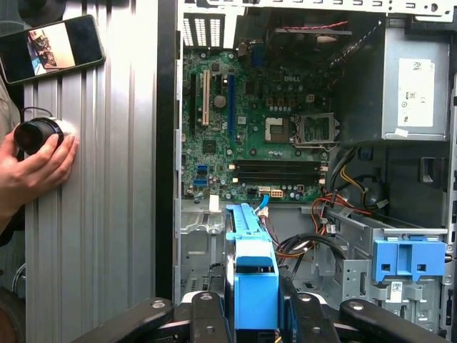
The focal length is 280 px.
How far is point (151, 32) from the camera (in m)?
0.47
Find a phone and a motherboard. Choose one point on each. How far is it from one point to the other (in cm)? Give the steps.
Phone: at (53, 49), depth ≈ 45.0 cm
Motherboard: at (260, 131), depth ≈ 46.1 cm
Offset in the image plane ≈ 36.0 cm
Depth offset = 46.1 - 45.0 = 1.1 cm
Total distance = √(offset in the image plane² + depth offset²) = √(36.0² + 1.1²) = 36.0 cm
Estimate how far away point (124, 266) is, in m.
0.48
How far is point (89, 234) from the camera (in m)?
0.47
